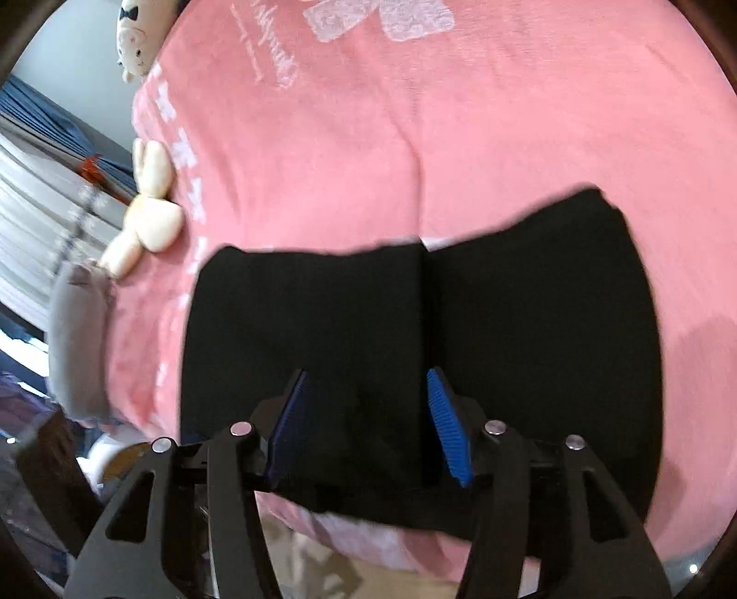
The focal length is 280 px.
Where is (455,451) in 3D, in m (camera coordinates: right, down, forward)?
(0.027, 0.045, 0.075)

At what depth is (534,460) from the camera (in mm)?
61

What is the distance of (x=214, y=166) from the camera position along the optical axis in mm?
506

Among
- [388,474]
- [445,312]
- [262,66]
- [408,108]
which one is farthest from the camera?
[262,66]

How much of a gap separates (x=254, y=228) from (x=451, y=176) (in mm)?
325

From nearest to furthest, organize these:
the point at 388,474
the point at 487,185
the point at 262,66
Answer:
1. the point at 388,474
2. the point at 487,185
3. the point at 262,66

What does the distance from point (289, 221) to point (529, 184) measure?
310mm

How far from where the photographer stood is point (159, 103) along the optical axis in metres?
0.454

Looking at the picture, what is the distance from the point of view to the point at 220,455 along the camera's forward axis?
0.200 ft

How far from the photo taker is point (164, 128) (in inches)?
20.08

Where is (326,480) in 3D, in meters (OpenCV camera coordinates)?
(-0.021, 0.097, 0.133)

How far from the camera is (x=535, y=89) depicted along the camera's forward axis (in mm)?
178

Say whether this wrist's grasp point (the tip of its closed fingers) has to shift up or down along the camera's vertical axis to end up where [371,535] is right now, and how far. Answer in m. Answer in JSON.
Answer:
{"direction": "down", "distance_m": 0.117}

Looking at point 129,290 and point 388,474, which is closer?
point 388,474

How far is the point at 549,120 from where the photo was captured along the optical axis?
159 mm

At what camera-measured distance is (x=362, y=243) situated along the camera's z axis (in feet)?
0.902

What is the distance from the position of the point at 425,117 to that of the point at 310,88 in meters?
0.204

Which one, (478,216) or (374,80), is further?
(374,80)

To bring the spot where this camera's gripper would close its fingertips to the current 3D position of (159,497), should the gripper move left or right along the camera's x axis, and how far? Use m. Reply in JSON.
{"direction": "left", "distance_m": 0.052}

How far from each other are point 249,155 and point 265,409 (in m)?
0.513

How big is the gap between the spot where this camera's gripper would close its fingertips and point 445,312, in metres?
0.054

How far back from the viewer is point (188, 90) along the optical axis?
0.417 meters

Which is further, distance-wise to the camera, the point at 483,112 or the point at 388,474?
the point at 483,112

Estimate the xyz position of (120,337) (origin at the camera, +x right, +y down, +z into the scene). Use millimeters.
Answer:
(-651, 94, 549)

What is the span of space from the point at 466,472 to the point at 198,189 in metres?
0.743

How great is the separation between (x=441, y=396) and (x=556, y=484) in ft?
0.174

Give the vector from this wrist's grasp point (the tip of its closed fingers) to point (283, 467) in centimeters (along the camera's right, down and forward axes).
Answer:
(-2.5, 1.2, -5.8)
